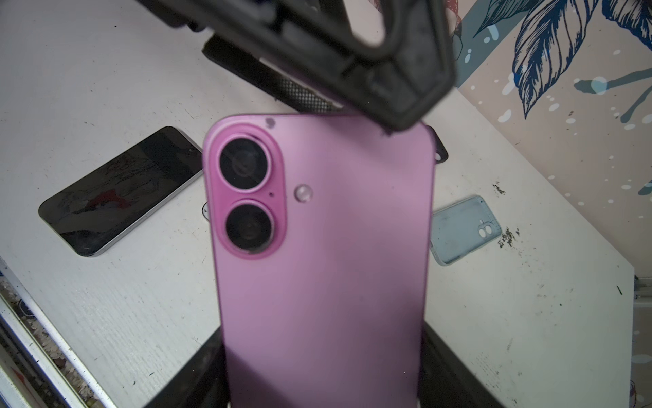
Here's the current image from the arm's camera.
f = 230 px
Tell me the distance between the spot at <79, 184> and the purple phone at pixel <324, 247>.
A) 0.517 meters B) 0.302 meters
B
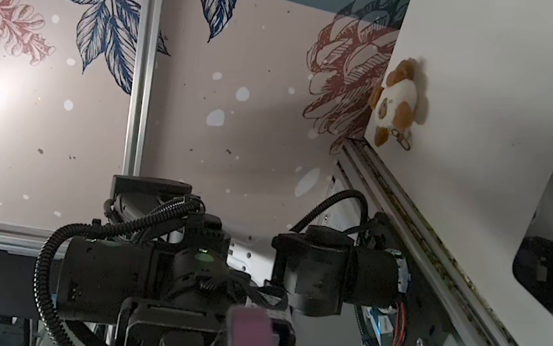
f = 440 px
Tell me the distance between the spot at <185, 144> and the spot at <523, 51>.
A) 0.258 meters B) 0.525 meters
B
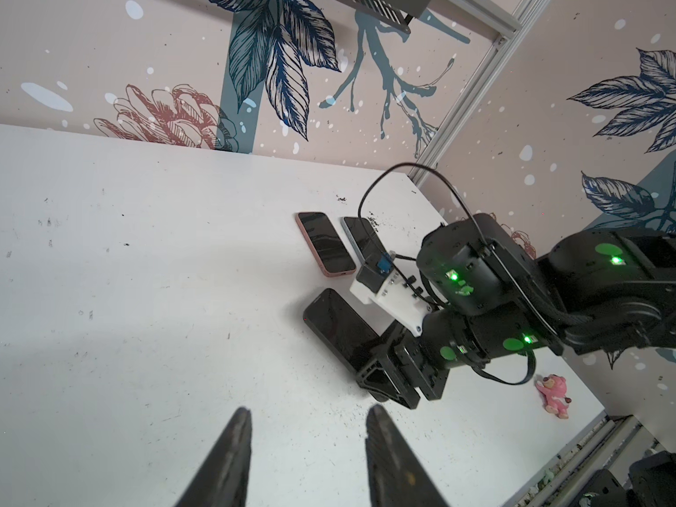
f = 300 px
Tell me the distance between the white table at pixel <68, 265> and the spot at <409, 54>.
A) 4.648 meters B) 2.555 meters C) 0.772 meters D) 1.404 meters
C
